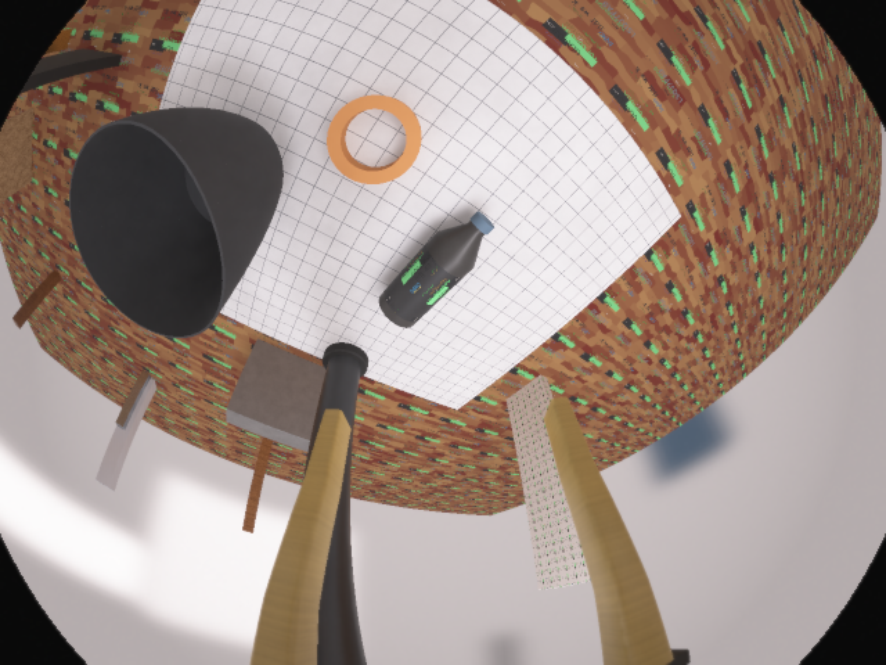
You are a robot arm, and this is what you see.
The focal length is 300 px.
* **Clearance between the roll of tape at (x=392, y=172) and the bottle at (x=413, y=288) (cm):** 9cm
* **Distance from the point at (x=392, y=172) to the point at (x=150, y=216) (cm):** 34cm
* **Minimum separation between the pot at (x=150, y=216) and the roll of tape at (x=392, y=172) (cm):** 6cm
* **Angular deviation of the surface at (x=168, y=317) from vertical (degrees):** 1°
